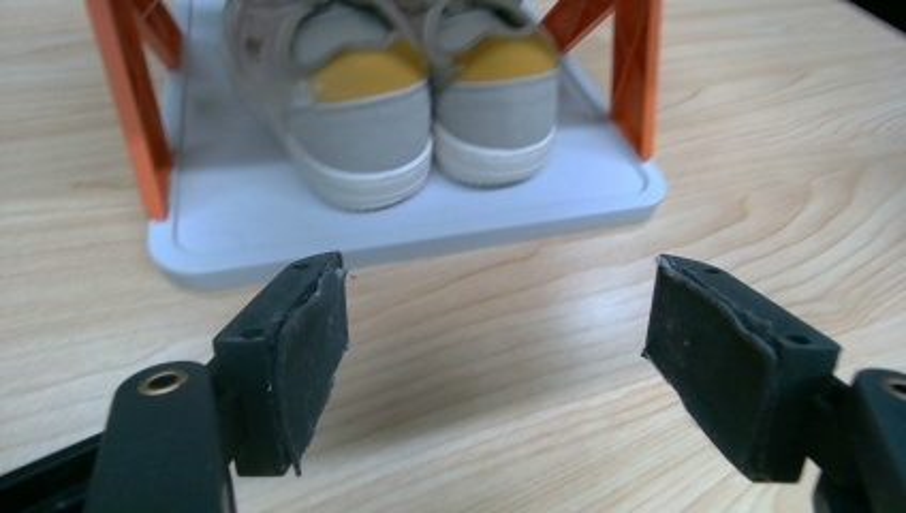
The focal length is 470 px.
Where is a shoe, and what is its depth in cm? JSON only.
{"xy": [488, 48], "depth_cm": 18.2}
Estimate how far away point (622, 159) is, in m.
0.25
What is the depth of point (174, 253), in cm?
18.1
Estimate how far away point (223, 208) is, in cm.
20.0
